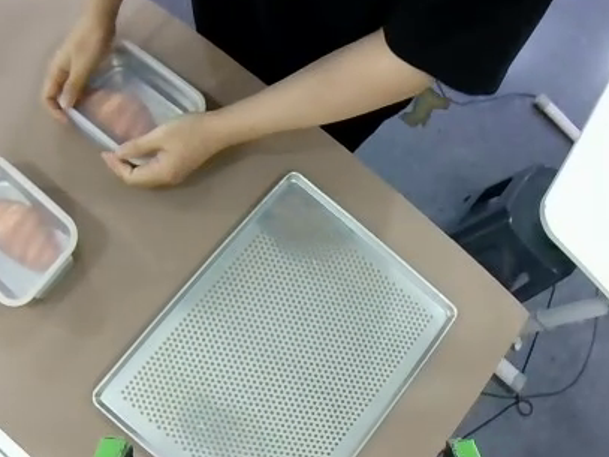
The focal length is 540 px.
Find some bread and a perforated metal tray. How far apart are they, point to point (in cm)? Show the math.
Bread: pixel (17, 225), depth ≈ 62.2 cm
Perforated metal tray: pixel (276, 363), depth ≈ 68.8 cm
Offset in the image plane ≈ 37.0 cm
Depth offset = 68.8 - 62.2 = 6.6 cm
Straight-line distance = √(offset in the image plane² + depth offset²) = √(37.0² + 6.6²) = 37.6 cm
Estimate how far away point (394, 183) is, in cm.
175.2
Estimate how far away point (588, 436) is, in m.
1.701
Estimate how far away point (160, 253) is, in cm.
69.1
